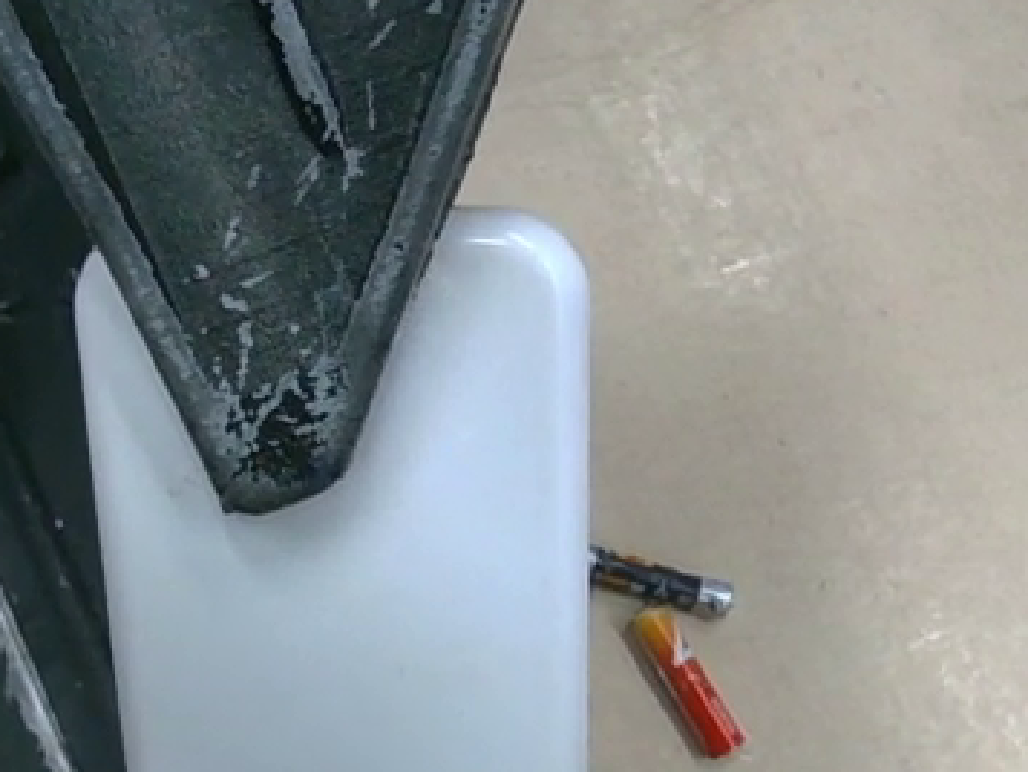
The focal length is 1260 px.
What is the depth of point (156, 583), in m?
0.14
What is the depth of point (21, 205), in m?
0.33
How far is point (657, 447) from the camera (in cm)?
34.0
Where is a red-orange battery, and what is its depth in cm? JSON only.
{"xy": [669, 655], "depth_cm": 32.3}
